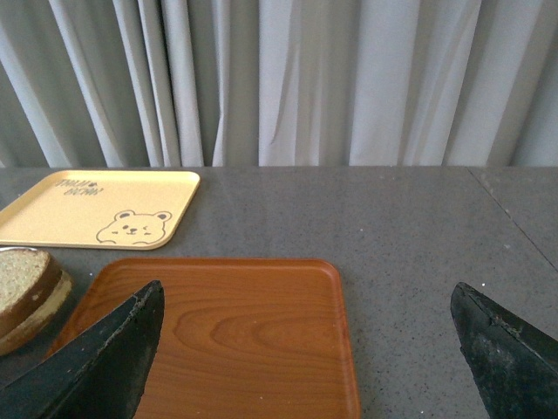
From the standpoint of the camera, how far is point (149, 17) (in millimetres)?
554

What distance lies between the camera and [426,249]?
484 mm

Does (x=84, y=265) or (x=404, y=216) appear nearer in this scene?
(x=84, y=265)

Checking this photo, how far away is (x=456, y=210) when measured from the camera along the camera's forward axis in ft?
1.842

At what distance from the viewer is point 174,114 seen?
2.175ft

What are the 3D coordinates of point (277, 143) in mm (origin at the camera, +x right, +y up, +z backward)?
(-3, 134, -667)

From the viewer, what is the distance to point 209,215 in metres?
0.561

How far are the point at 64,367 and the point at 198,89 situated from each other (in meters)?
0.634

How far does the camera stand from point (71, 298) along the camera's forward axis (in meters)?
0.419

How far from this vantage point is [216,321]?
15.07 inches

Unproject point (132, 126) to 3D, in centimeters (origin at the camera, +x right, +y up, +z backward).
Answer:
(-29.6, 17.6, -69.5)

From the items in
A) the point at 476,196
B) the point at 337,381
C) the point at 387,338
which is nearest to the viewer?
the point at 337,381

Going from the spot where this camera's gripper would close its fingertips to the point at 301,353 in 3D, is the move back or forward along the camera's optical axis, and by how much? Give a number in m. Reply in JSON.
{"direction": "forward", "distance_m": 0.250}

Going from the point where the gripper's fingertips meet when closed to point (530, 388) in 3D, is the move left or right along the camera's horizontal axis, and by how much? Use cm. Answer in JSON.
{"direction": "right", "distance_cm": 4.4}

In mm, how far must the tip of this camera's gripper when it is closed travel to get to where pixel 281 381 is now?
262

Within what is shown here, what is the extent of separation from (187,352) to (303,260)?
17.8cm

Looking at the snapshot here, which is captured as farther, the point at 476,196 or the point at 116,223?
the point at 476,196

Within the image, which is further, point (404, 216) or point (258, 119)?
point (258, 119)

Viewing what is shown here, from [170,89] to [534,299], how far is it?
0.643m

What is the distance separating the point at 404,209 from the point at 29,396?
0.569 metres

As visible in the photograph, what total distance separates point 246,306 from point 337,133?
409 millimetres

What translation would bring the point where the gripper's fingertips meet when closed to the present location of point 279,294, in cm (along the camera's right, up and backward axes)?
(-0.8, -7.4, -31.4)

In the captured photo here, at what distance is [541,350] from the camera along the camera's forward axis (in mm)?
70

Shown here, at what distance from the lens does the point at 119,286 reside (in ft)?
1.418

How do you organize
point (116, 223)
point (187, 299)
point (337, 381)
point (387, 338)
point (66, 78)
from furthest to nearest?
1. point (66, 78)
2. point (116, 223)
3. point (187, 299)
4. point (387, 338)
5. point (337, 381)

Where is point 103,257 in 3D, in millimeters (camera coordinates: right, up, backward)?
(-246, -62, -483)

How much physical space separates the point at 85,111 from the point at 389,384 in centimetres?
70.1
